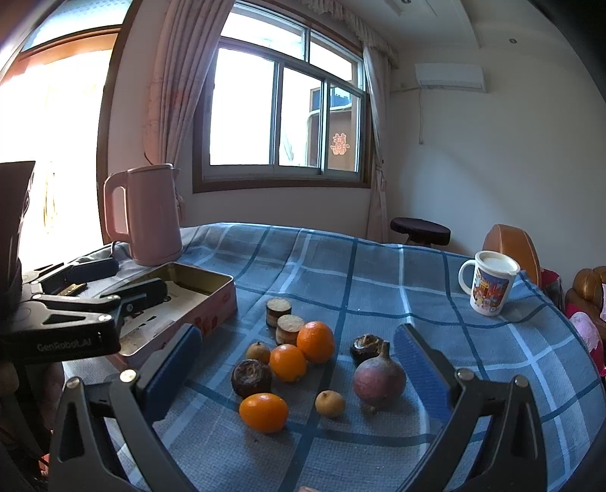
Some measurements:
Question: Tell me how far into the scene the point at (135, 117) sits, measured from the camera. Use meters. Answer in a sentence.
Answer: The camera is 0.79 m from the point at (135, 117).

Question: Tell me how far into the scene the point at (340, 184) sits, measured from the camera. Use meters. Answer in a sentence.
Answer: The camera is 2.03 m from the point at (340, 184).

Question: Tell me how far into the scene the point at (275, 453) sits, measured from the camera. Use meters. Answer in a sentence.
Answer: The camera is 0.14 m from the point at (275, 453).

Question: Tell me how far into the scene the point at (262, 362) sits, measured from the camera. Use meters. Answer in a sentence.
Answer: The camera is 0.22 m from the point at (262, 362).

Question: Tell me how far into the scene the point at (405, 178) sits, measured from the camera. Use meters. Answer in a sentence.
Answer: The camera is 2.32 m from the point at (405, 178).

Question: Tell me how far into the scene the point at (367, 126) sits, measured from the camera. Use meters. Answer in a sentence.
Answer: The camera is 2.11 m from the point at (367, 126).

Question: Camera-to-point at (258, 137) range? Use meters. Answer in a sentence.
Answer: It's 1.45 m away.

